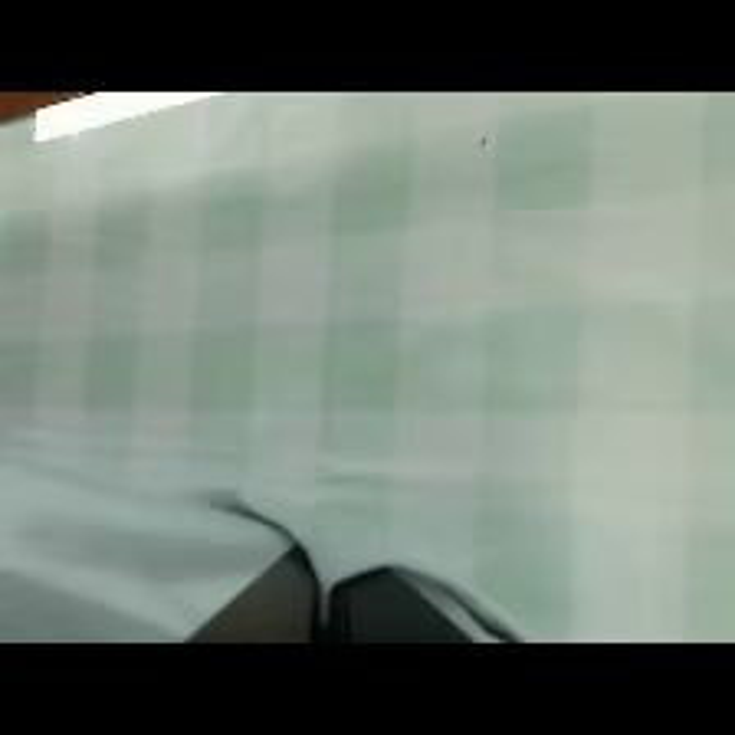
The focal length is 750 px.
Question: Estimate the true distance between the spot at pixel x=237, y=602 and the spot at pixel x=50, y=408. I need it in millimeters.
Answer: 352 mm

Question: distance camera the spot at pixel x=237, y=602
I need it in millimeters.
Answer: 148 mm

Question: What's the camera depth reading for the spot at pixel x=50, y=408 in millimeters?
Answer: 464 mm

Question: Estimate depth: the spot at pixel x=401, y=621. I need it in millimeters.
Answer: 139 mm

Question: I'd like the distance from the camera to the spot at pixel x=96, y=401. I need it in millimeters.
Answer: 445 mm

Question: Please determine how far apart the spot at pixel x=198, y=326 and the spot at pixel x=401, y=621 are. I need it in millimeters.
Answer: 297 mm

